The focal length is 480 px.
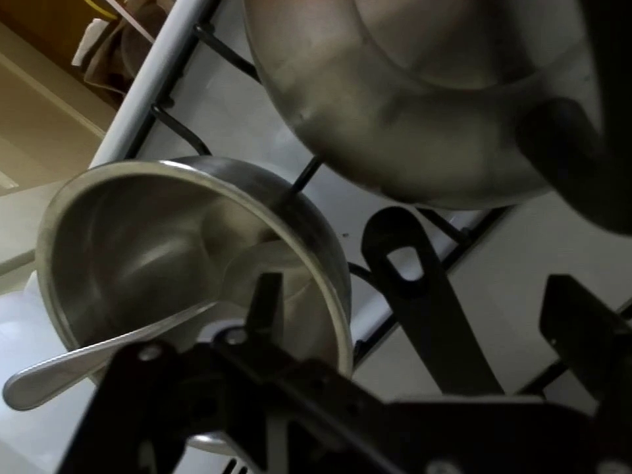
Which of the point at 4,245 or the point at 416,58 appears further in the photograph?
the point at 4,245

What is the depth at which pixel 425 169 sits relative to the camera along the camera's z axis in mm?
198

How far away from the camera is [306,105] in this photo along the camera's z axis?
0.668 ft

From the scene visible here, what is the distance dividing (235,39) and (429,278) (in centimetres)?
20.6

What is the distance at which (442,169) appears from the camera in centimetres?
19.6

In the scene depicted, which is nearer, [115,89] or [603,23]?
[603,23]

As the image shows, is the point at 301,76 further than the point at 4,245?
No

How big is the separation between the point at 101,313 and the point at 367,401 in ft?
0.801

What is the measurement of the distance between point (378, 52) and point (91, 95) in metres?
1.305

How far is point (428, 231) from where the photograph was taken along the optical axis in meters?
0.321

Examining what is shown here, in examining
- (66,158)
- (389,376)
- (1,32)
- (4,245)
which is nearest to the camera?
(389,376)

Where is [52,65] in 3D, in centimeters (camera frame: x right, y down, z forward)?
(-68.9, -44.9, 127.1)

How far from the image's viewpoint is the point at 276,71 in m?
0.204

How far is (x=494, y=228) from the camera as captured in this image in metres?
0.313

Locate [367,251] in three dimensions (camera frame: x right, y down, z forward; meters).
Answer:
(0.023, 0.006, 0.218)

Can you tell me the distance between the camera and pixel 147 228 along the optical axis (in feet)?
0.979

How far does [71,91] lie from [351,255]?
1.173 metres

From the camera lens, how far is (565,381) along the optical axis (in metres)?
0.332

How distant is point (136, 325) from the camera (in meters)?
0.301

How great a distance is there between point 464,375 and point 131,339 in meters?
0.179

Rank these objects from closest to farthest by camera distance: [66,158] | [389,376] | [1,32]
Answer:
[389,376] → [66,158] → [1,32]

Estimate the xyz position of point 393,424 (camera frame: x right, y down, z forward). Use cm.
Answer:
(1.3, 3.1, 7.9)

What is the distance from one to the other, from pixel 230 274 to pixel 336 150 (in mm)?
140
